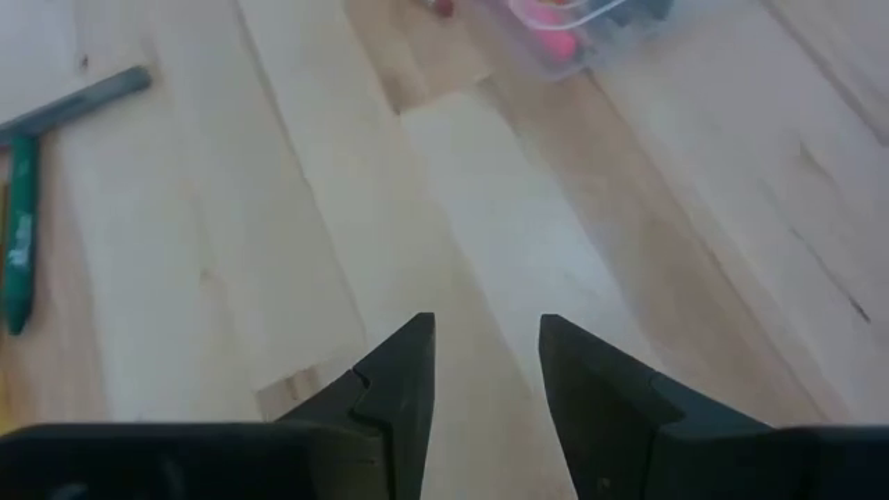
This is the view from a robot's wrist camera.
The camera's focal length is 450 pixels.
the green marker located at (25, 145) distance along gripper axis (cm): 10.2
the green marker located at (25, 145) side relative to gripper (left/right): left
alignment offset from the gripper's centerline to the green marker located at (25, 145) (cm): left: 19.4 and up: 3.2
